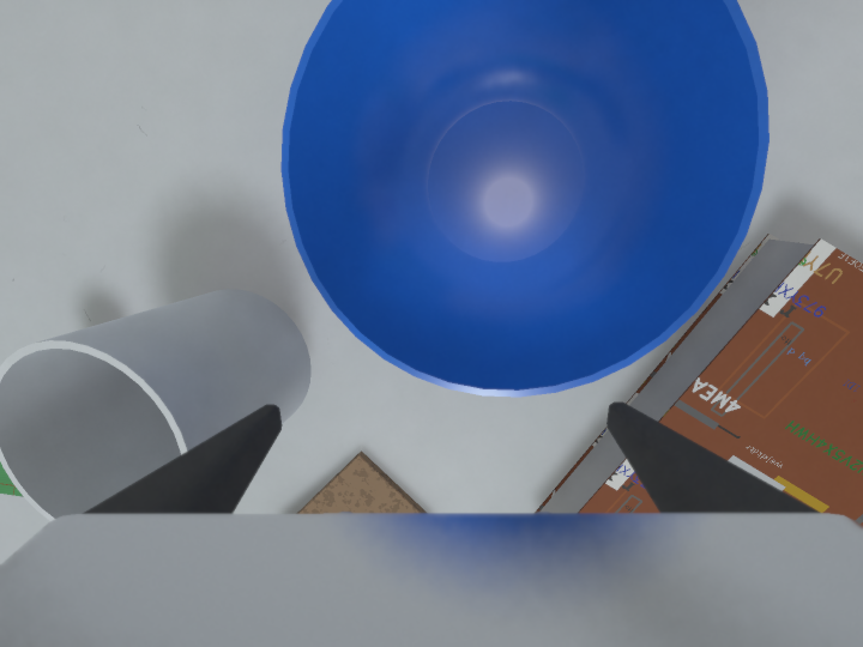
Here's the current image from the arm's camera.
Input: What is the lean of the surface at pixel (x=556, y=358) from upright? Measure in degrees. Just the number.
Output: 28
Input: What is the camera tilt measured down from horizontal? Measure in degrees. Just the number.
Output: 72
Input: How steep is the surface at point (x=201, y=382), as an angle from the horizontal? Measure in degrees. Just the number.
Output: 90
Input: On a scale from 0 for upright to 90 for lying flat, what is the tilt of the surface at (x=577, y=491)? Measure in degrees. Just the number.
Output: 0
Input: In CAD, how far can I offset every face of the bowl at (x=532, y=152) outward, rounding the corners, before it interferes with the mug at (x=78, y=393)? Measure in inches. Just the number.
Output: 2.0
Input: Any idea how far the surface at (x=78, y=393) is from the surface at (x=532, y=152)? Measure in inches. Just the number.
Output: 9.4
